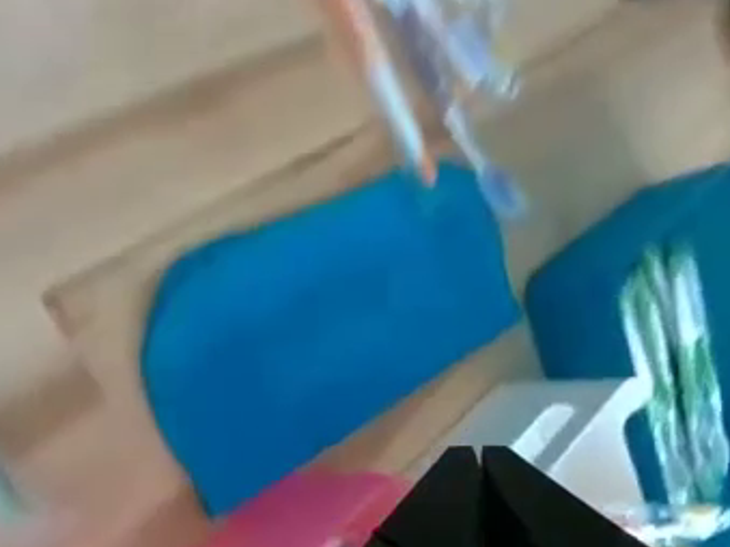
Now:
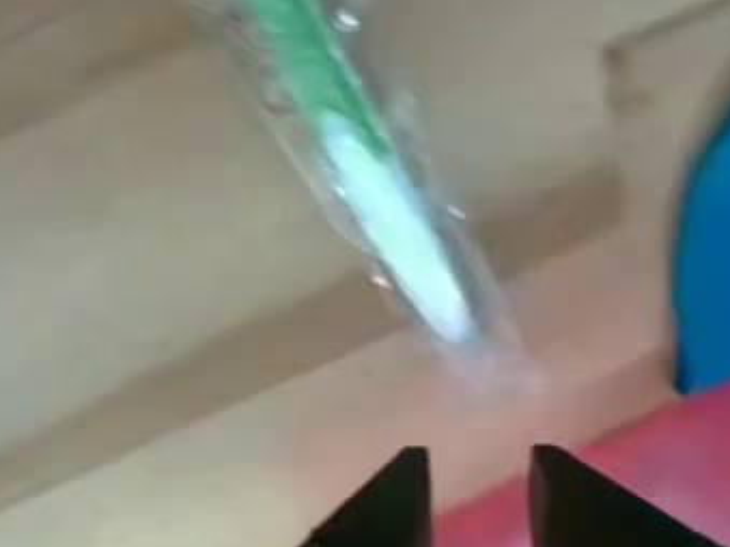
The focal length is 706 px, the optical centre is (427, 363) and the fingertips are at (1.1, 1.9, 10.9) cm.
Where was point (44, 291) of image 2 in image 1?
out of view
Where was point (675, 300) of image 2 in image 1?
[172, 448]
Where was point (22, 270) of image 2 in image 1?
out of view
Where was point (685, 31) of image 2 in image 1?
[96, 281]
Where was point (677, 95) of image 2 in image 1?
[106, 317]
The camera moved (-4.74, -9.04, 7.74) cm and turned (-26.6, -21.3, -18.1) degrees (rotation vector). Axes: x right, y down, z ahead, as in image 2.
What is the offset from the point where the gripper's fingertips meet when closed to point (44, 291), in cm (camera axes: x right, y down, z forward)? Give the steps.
Match in image 1: out of view, so can't triangulate
Depth by eye ≈ 13.4 cm
Right of the camera = (x - centre x) × depth / focal length = (44 - 427) × 13.4 / 706 = -7.3 cm
Down from the camera = (y - centre y) × depth / focal length = (291 - 363) × 13.4 / 706 = -1.4 cm
From the fingertips = (right, down, depth) - fingertips = (-7.3, -1.4, 13.4) - (1.1, 1.9, 10.9) = (-8.4, -3.3, 2.5) cm
Would the fingertips close on that exact spot? no
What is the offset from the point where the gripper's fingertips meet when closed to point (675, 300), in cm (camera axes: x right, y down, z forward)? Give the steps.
Match in image 1: (172, 448)
Lens distortion: small
With the camera's turn undone = (172, 448) rotated by (26.6, 21.3, 18.1) degrees = (477, 72)
Shift in y = 72 - 300 = -228 px
Pixels from centre = 72 - 363 = -291 px
Depth = (focal length × move down - pixels from centre × move ahead) / shift = (706 × (-9.04) - (-291) × 7.74) / (-228) = (-6382.24 - (-2252.34)) / (-228) = -4129.9 / (-228) = 18.1 cm
Right of the camera = (x - centre x) × depth / focal length = (675 - 427) × 18.1 / 706 = 6.4 cm
Down from the camera = (y - centre y) × depth / focal length = (300 - 363) × 18.1 / 706 = -1.6 cm
From the fingertips = (right, down, depth) - fingertips = (6.4, -1.6, 18.1) - (1.1, 1.9, 10.9) = (5.3, -3.5, 7.2) cm
Would the fingertips close on that exact spot? no
